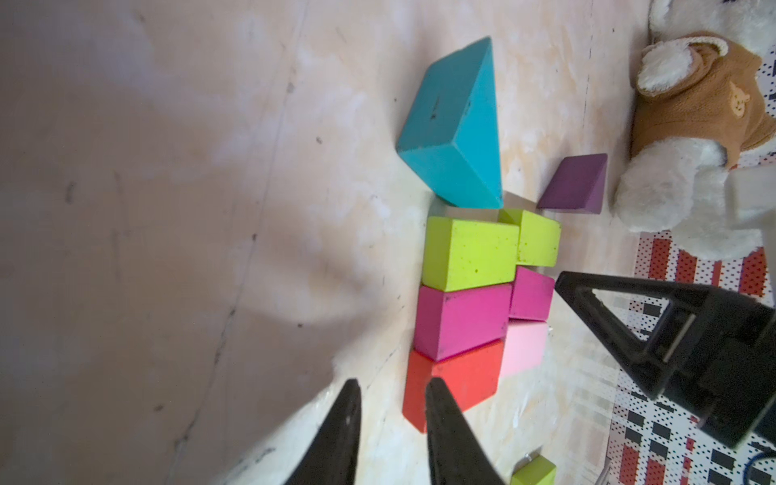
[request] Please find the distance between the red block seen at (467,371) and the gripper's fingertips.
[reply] About 0.052 m.
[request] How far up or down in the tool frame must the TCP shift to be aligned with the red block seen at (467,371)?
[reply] 0.024 m down.
